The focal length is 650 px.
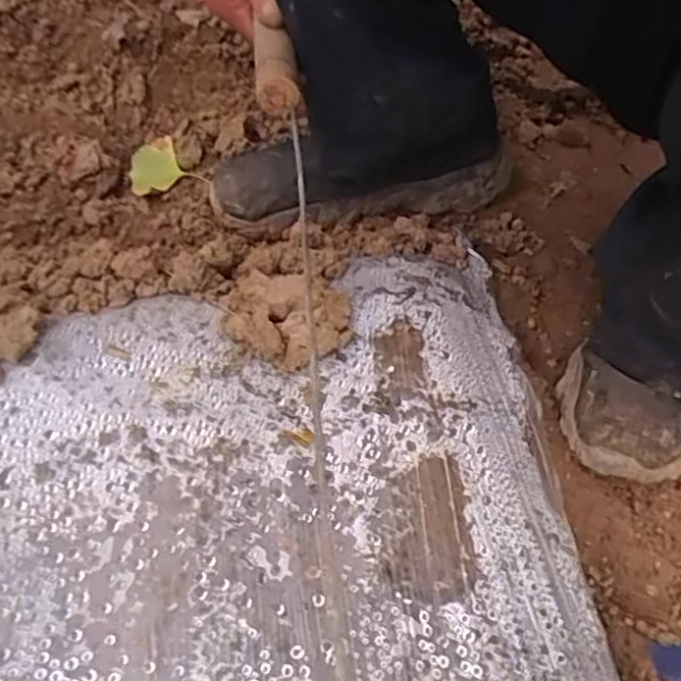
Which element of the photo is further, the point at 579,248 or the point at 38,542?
the point at 579,248

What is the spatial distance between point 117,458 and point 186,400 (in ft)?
0.167

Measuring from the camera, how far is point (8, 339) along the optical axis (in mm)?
399

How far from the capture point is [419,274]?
0.481 meters

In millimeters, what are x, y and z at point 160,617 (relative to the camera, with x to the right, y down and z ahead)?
(-88, 136, 321)

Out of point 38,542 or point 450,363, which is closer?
point 38,542

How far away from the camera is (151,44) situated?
2.189ft

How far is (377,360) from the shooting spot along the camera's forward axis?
1.379 feet

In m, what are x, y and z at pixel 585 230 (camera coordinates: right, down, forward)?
(0.235, -0.106, 0.615)

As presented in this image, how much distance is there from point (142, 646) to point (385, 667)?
11.7 centimetres

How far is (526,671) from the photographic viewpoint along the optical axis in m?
0.317

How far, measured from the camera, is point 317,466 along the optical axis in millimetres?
374

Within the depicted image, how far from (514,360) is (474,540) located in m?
0.160

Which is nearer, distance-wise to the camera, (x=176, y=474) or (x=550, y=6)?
(x=176, y=474)

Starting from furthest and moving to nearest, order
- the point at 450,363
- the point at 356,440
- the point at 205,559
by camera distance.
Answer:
the point at 450,363 → the point at 356,440 → the point at 205,559

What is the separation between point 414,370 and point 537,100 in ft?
1.413

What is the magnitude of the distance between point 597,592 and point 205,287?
1.047 feet

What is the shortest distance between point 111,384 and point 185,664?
0.554 ft

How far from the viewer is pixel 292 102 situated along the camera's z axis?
0.435m

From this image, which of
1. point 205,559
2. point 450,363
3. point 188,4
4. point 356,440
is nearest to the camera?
point 205,559

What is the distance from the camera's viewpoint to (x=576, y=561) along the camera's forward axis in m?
0.378

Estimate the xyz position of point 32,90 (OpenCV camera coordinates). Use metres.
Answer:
(-0.306, -0.249, 0.661)

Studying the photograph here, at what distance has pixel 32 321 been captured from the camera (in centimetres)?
41.8
